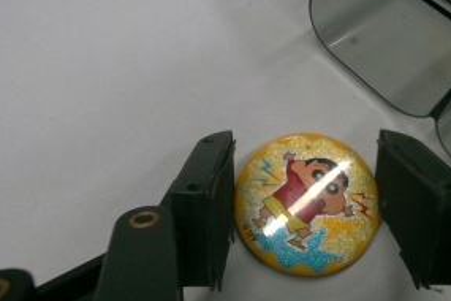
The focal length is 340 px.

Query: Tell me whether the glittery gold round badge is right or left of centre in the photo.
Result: Right
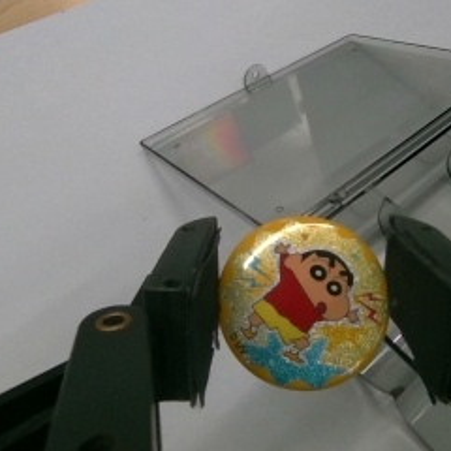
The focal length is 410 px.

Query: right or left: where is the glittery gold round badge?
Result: Right
